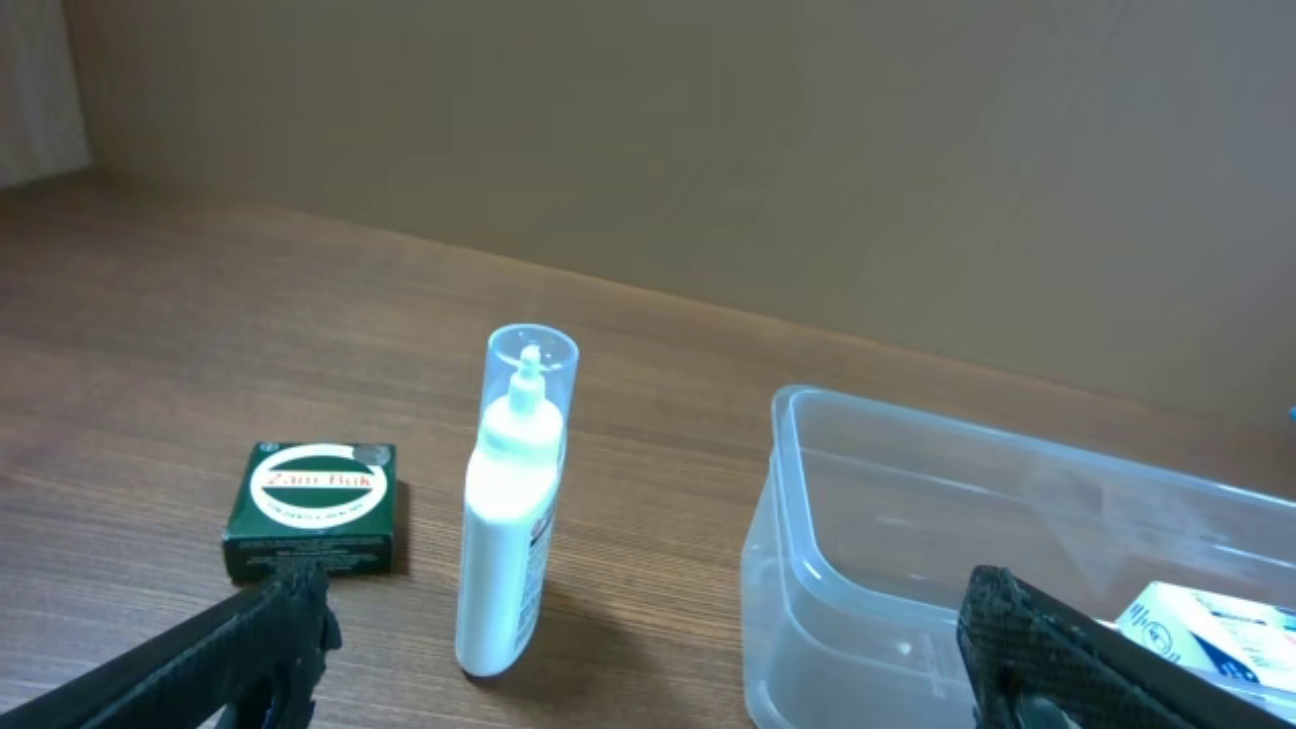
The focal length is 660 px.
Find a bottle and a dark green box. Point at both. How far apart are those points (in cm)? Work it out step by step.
Bottle: pixel (519, 454), depth ≈ 21.1 cm
Dark green box: pixel (312, 515), depth ≈ 27.6 cm
Offset in the image plane ≈ 10.6 cm
Depth offset = 27.6 − 21.1 = 6.5 cm
Total distance = √(offset in the image plane² + depth offset²) = √(10.6² + 6.5²) = 12.4 cm
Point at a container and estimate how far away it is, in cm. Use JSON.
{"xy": [912, 495], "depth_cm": 32.9}
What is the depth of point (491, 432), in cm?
21.1
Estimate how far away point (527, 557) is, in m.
0.22
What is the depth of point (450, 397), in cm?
40.9
